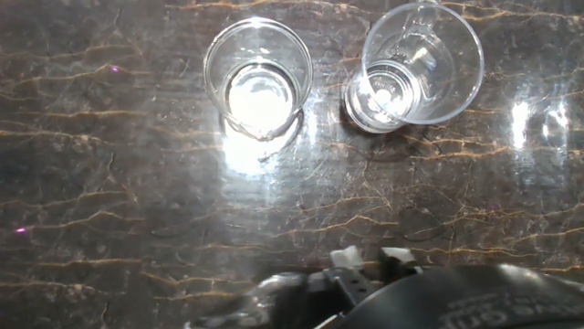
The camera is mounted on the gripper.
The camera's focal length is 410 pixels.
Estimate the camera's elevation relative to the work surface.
16.8 inches.
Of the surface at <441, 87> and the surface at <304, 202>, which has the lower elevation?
The surface at <304, 202>.
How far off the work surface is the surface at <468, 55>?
4.8 inches.
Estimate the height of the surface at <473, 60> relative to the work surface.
4.9 inches.
